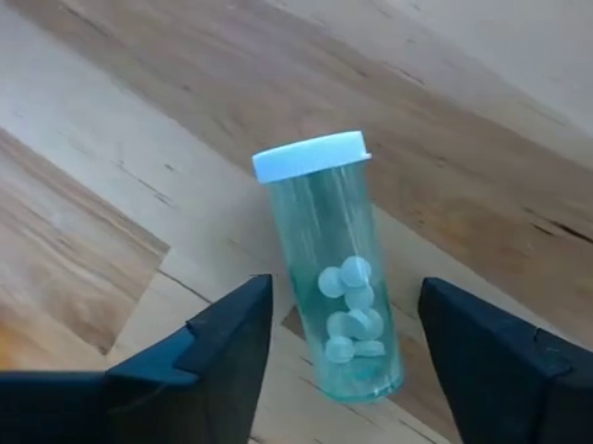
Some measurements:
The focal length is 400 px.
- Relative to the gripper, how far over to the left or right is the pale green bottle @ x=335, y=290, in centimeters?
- 0.6 cm left.
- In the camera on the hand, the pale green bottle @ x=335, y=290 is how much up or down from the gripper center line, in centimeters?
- 0.8 cm up.
